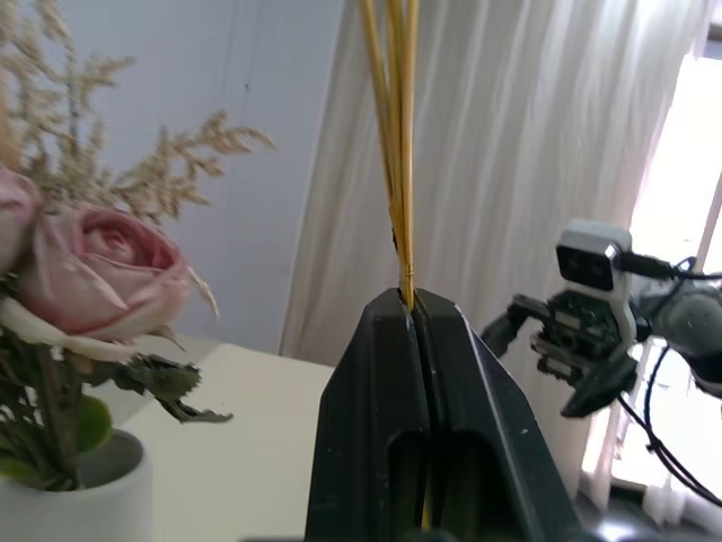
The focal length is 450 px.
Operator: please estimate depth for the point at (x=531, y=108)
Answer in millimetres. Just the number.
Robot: 1402
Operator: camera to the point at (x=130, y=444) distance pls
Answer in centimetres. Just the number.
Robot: 21.4
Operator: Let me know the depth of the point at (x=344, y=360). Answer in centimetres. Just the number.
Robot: 7.3
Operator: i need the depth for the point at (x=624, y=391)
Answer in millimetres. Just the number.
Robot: 283
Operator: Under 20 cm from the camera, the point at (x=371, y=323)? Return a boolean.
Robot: True
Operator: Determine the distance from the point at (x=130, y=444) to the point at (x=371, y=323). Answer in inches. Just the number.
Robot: 7.7
